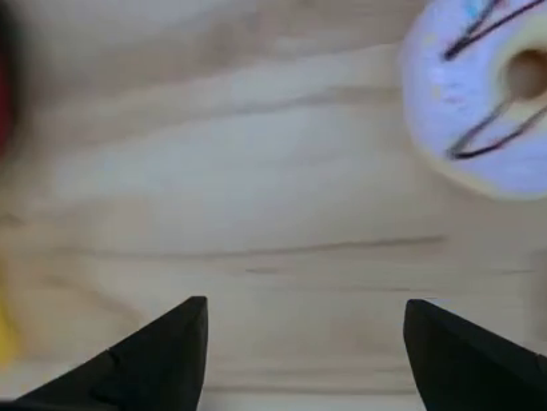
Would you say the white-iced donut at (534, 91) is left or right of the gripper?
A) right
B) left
A

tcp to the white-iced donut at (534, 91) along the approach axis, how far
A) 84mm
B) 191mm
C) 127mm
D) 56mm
D

